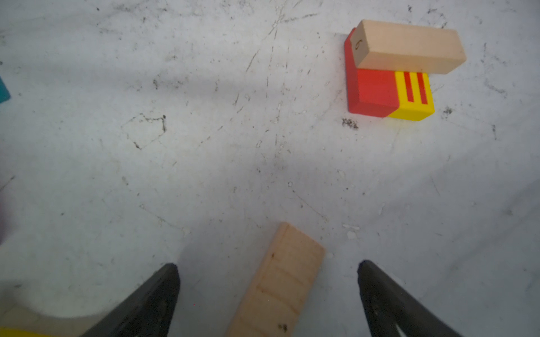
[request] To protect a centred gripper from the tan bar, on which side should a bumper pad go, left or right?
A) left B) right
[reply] B
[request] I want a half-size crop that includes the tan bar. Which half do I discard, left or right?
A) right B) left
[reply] B
